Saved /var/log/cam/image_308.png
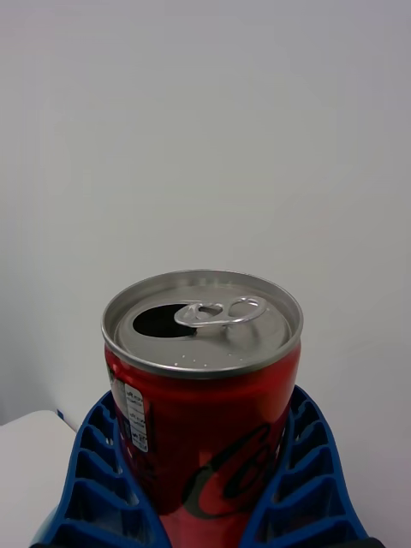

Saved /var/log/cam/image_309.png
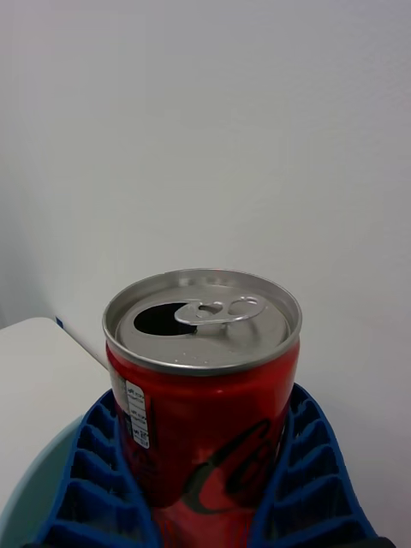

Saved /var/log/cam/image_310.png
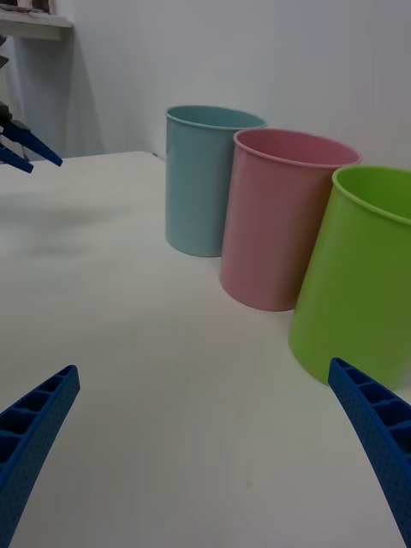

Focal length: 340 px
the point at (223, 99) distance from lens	73.0 cm
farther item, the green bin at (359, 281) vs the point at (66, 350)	the point at (66, 350)
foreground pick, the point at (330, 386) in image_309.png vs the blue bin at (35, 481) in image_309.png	the blue bin at (35, 481) in image_309.png
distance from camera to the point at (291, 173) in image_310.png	37.9 cm
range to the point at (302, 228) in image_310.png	41.8 cm
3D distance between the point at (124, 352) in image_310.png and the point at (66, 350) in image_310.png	6.8 cm
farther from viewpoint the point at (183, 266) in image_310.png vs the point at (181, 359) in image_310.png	the point at (183, 266) in image_310.png
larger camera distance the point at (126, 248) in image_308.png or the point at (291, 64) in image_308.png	the point at (126, 248) in image_308.png
